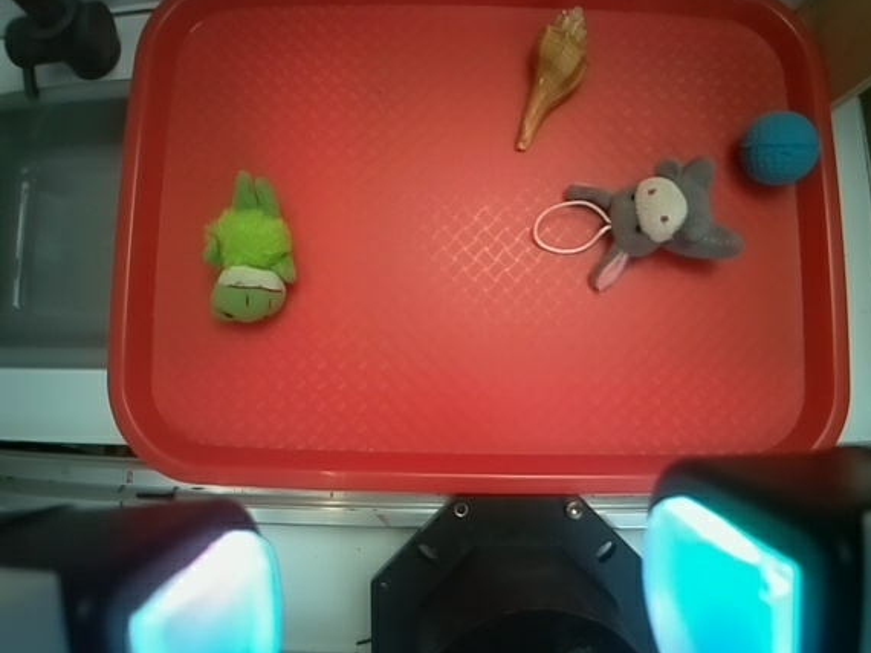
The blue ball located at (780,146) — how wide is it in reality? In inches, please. 1.7 inches
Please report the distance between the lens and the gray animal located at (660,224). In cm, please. 26.5 centimeters
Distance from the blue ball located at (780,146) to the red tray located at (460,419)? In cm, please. 24.3 centimeters
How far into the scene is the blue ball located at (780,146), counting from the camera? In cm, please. 27.9 centimeters
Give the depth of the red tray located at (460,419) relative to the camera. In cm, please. 29.1 centimeters
